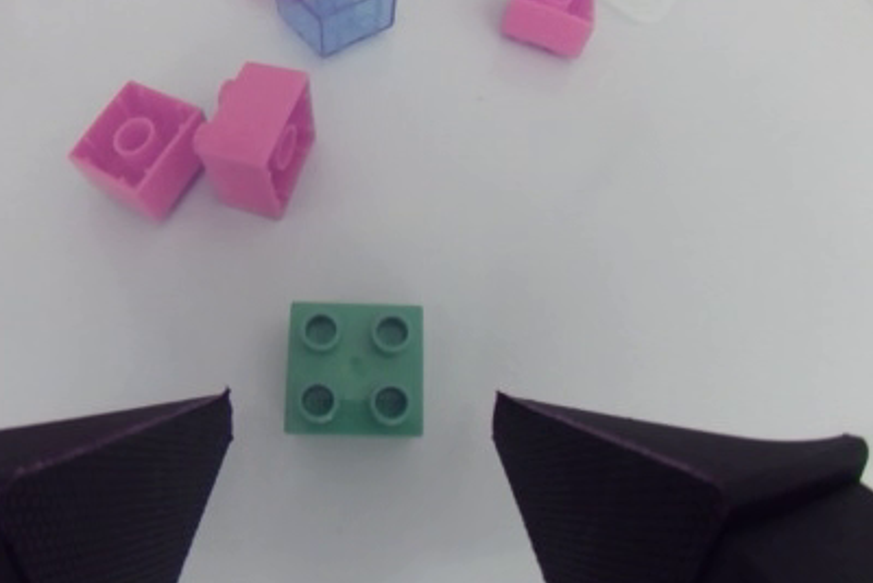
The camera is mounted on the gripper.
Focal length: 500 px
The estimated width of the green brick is 3.1 cm.
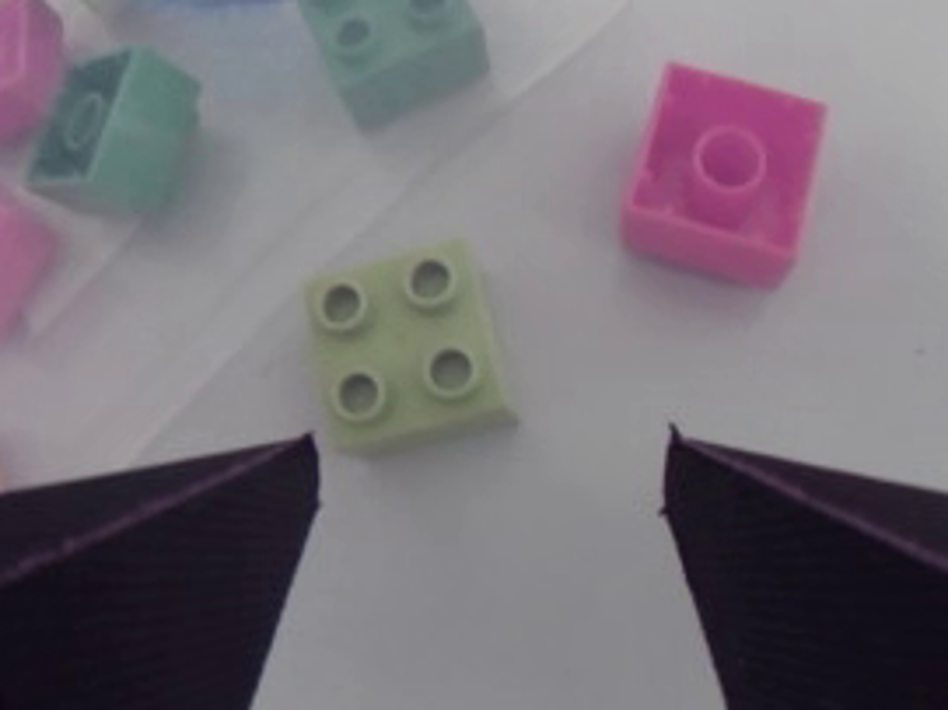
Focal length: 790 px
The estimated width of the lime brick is 3.1 cm.
